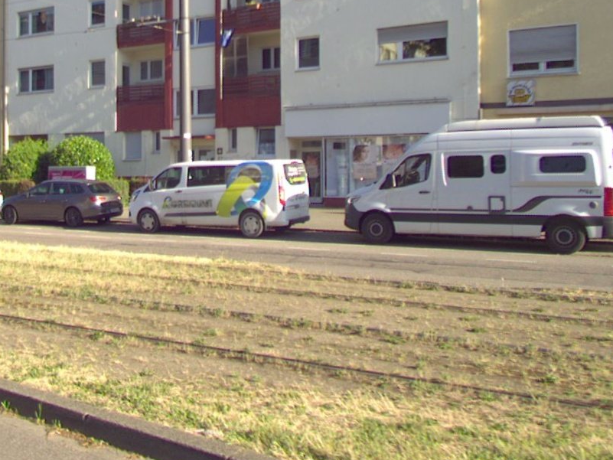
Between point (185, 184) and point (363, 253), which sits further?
point (185, 184)

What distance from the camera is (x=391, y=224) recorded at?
61.6 feet

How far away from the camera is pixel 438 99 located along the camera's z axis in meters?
27.5

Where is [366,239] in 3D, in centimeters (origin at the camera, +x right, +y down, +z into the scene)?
(126, 19, 1782)

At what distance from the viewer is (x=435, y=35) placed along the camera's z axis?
34.0 m

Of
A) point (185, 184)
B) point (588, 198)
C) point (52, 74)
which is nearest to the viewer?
point (588, 198)

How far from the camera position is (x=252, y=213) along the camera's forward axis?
20175 millimetres

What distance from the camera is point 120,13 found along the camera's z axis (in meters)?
33.2

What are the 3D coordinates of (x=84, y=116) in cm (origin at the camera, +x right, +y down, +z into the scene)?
(-1009, -501, 3373)

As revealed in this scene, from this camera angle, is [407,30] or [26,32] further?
[26,32]

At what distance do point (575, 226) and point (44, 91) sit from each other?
25.5 m

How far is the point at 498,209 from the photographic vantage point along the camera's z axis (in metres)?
17.8

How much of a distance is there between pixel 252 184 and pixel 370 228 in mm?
3258

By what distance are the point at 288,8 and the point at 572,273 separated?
20.5 metres

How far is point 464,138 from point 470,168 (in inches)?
25.0

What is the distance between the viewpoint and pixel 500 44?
27.3m

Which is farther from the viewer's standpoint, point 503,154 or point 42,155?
point 42,155

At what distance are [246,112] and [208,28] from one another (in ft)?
21.2

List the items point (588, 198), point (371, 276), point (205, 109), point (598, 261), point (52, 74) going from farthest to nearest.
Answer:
point (52, 74), point (205, 109), point (588, 198), point (598, 261), point (371, 276)

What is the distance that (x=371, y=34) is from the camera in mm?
28348

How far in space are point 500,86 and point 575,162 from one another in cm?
1076

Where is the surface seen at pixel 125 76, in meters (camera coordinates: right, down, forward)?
(-8.25, -6.85, 34.13)

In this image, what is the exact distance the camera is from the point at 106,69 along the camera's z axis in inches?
1302
